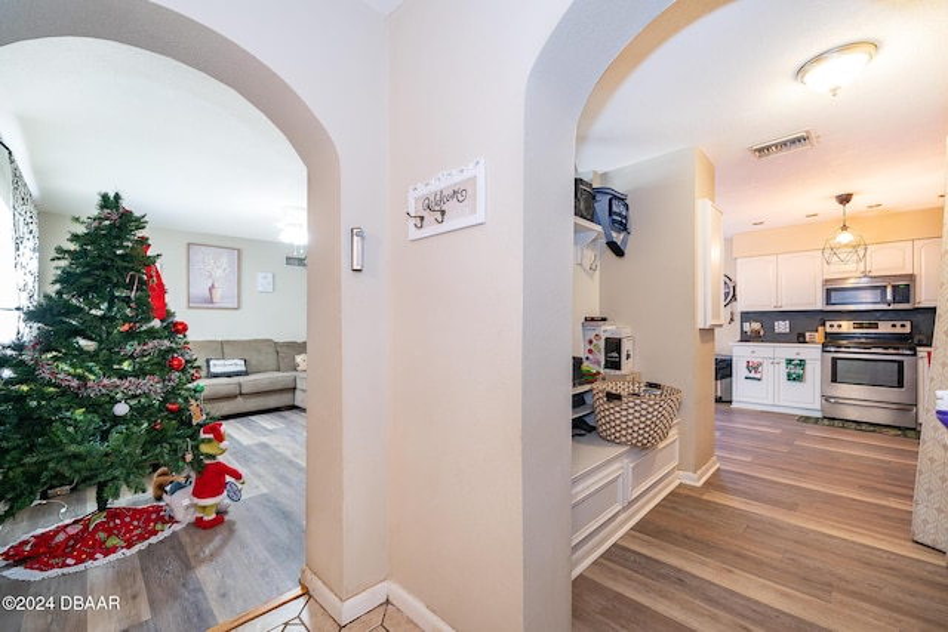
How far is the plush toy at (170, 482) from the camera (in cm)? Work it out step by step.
Edge pixels: (152, 484), (189, 484)
Physical size: about 24.7 cm
Apparent size = 189 - 152 = 37 px
Focal length: about 380 px
Depth = focal length * physical size / apparent size = 380 * 24.7 / 37 = 253.7 cm
